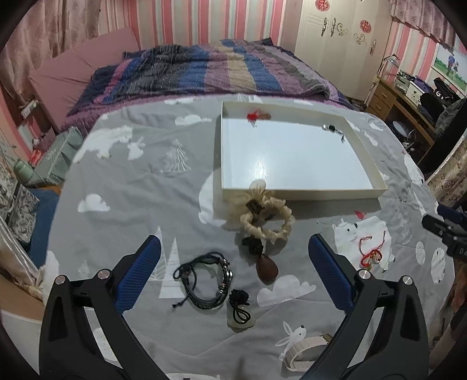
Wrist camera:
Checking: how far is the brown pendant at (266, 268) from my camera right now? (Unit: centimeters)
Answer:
Approx. 20.6 centimeters
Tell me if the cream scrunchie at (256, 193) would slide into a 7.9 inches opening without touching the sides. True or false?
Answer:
True
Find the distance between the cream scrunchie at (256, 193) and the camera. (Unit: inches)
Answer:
Approx. 9.1 inches
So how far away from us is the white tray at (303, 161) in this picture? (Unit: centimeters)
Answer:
Approx. 32.7 centimeters
